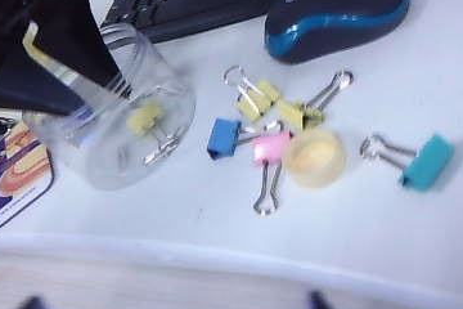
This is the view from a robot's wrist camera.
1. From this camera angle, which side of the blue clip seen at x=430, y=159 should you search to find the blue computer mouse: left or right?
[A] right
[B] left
B
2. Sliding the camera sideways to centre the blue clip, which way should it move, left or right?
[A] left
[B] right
B
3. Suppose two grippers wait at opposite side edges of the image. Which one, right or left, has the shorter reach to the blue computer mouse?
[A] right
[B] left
A
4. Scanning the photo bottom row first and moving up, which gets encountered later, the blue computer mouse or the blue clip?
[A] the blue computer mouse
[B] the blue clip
A
